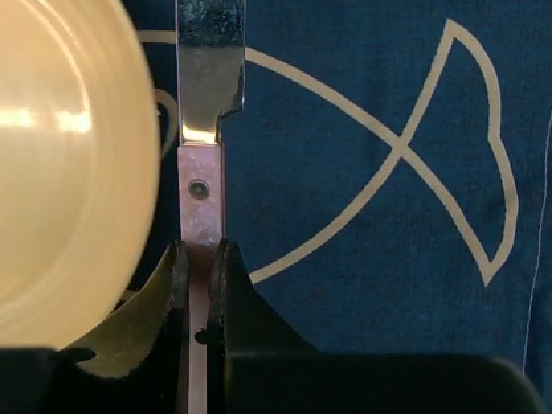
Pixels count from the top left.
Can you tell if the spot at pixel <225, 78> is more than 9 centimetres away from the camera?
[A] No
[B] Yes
[B]
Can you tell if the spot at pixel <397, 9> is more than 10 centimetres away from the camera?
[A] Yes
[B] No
[A]
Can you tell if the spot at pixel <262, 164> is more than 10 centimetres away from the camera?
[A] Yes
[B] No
[A]
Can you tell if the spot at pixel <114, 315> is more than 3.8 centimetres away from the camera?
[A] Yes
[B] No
[A]
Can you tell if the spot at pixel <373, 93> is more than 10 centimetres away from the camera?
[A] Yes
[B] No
[A]
